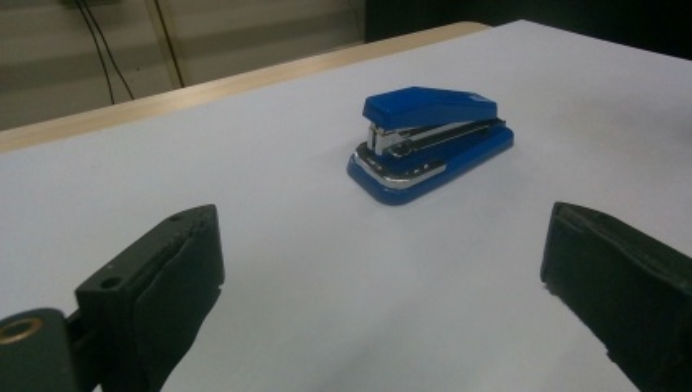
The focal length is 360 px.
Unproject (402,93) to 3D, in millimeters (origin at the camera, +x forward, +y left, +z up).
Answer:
(226, -36, 65)

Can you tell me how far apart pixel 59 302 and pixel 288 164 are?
155 millimetres

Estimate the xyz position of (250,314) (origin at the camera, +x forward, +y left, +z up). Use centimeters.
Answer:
(17.3, 4.7, -5.8)

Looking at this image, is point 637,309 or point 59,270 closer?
point 637,309

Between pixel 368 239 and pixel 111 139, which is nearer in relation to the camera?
pixel 368 239

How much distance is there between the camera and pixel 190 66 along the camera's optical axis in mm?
1339

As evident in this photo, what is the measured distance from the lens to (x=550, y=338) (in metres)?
0.164

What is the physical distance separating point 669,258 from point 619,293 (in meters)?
0.011

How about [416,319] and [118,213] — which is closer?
[416,319]

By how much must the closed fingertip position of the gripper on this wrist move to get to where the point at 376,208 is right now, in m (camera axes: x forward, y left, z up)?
(0.116, -0.010, 0.000)

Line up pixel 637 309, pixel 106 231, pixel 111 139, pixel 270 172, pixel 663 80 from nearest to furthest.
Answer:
pixel 637 309 → pixel 106 231 → pixel 270 172 → pixel 111 139 → pixel 663 80

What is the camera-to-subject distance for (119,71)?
118.9cm

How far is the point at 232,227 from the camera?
0.711 feet

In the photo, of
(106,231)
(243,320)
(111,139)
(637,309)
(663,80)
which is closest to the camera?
(637,309)

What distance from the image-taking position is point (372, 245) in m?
0.206

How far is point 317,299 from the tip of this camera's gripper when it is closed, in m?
0.083

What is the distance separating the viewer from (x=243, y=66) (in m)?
1.471

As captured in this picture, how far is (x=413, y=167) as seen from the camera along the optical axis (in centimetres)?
23.7

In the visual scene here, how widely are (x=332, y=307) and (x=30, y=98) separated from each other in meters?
1.321

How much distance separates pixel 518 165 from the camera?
0.265 metres

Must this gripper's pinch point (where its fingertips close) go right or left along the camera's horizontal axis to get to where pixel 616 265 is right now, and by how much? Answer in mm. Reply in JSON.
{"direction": "right", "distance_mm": 45}

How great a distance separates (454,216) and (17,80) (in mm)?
1327

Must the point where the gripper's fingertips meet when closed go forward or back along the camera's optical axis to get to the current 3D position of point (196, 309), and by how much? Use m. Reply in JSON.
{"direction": "back", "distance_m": 0.035}

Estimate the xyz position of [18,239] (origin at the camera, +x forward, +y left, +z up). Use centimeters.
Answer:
(21.0, 19.5, -2.6)

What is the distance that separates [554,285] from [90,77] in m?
1.397

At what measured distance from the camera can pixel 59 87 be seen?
1074 mm

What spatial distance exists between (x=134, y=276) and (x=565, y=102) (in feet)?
1.286
